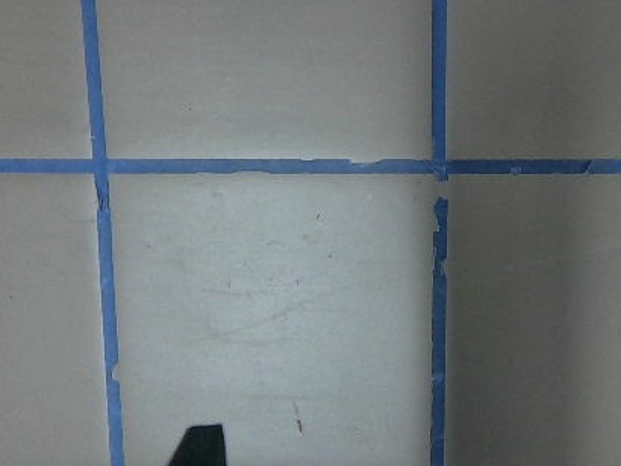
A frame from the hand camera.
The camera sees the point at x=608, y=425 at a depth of 509 millimeters.
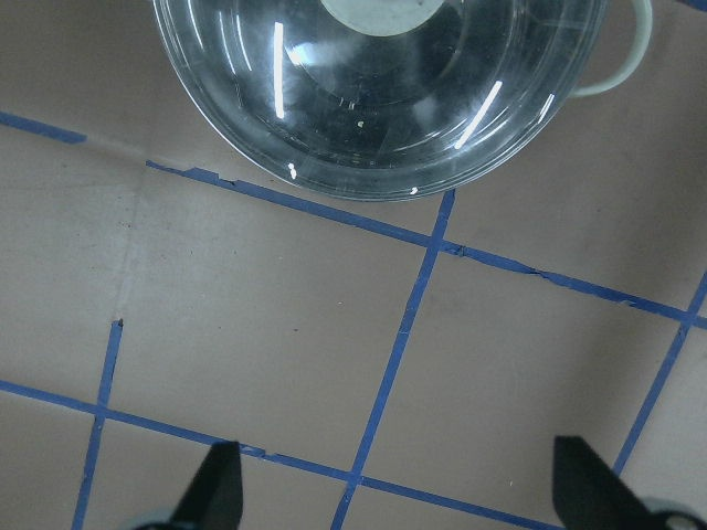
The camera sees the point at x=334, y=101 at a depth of 382 millimeters.
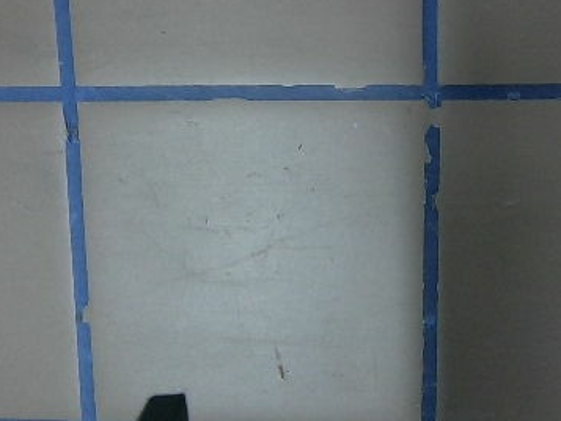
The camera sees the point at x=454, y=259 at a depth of 483 millimeters.
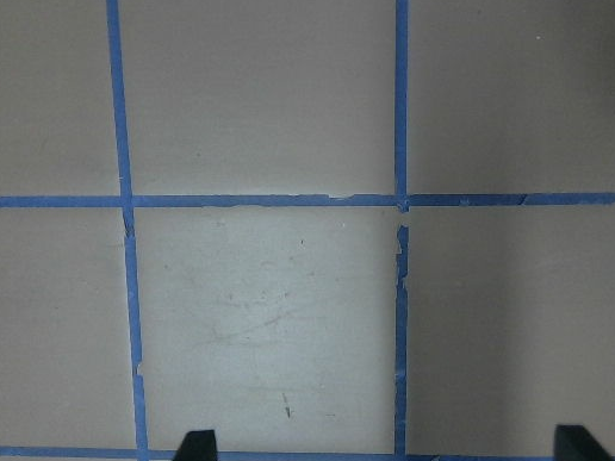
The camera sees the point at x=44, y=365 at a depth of 519 millimeters.
